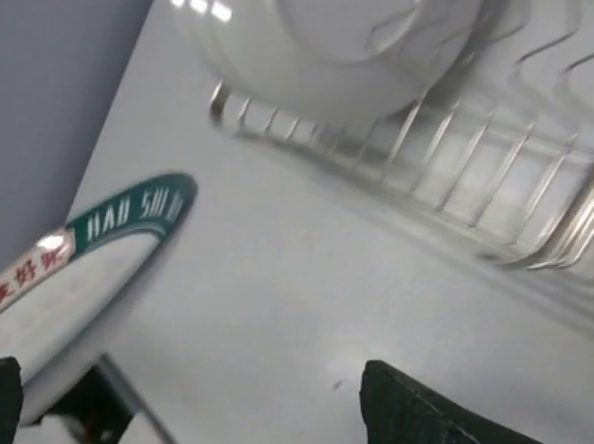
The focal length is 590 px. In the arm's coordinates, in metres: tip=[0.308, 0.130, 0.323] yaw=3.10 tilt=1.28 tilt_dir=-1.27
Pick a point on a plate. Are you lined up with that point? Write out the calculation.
Plate: pixel (51, 311)
Spot straight below the gripper: (591, 414)
Gap right in the image ≈ -0.123 m
Gap up in the image ≈ 0.038 m
Image right, in the arm's axes = (cos(yaw), sin(yaw)) = (cos(3.10), sin(3.10)) = (-0.999, 0.042)
Image up, in the arm's axes = (-sin(yaw), cos(yaw)) = (-0.042, -0.999)
Move = gap right × image right + gap up × image up = -0.123 × (-0.999, 0.042) + 0.038 × (-0.042, -0.999) = (0.121, -0.043) m
New position = tip + move = (0.308, 0.130) + (0.121, -0.043) = (0.429, 0.087) m
Length of the move = √(0.121² + (-0.043)²) = 0.128 m
Lined up (within 0.02 m)? 0.128 ≥ 0.02, so no
